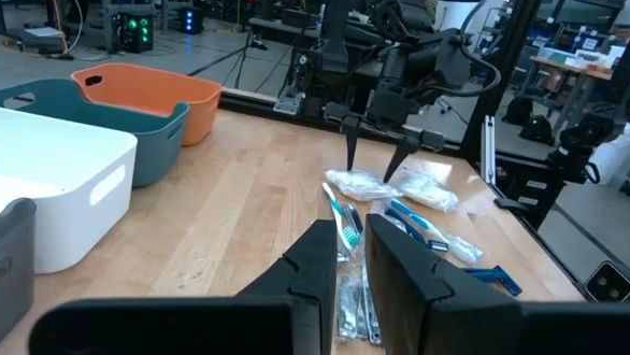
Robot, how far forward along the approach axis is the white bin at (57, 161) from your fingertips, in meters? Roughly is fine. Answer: 0.26
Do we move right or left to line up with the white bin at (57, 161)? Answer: left
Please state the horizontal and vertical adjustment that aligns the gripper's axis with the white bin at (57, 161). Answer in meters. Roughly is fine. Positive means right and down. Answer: [-0.30, 0.07]
